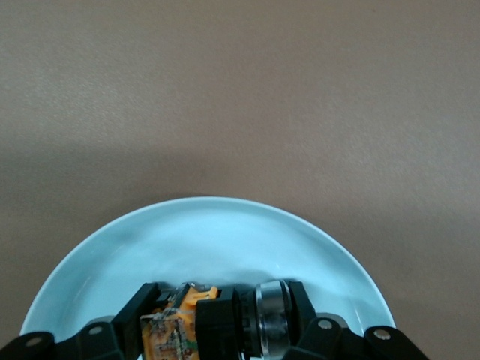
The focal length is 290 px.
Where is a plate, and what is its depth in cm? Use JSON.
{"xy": [208, 240], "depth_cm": 15.2}
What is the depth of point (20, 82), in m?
0.148
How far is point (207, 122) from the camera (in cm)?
15.0
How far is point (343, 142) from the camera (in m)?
0.151
